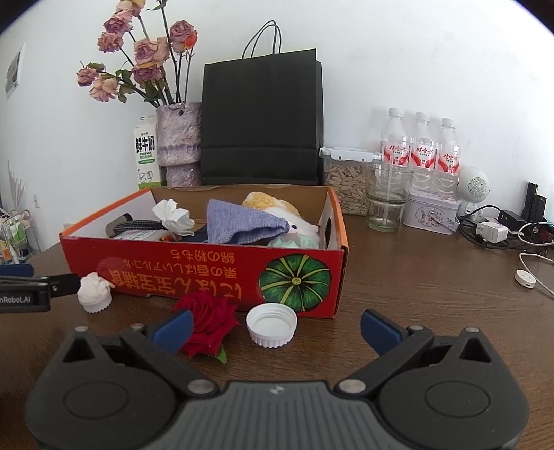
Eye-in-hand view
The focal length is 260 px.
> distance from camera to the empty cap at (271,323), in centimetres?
Roughly 20.2 centimetres.
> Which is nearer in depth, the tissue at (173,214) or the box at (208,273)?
It's the box.
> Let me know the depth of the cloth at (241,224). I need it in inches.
Roughly 9.9 inches.
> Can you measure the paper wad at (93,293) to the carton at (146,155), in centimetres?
They're about 48.4 centimetres apart.
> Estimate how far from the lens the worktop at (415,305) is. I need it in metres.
0.238 metres or so.
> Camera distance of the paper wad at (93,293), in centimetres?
21.9 centimetres or so.
